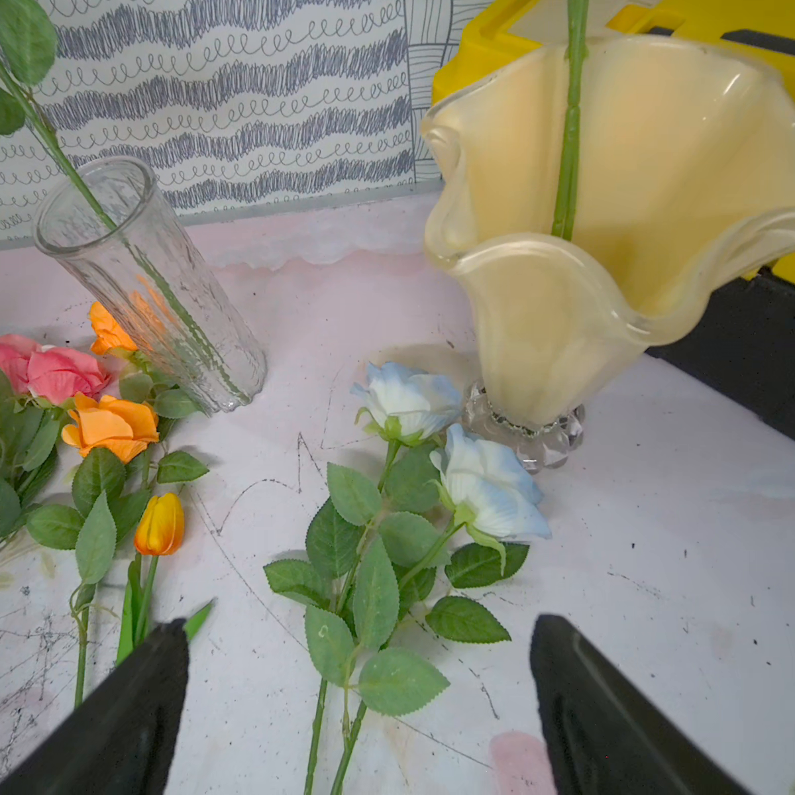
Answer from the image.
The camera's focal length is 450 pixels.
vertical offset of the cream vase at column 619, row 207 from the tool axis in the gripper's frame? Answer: 2.5 inches up
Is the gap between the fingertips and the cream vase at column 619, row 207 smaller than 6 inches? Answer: nope
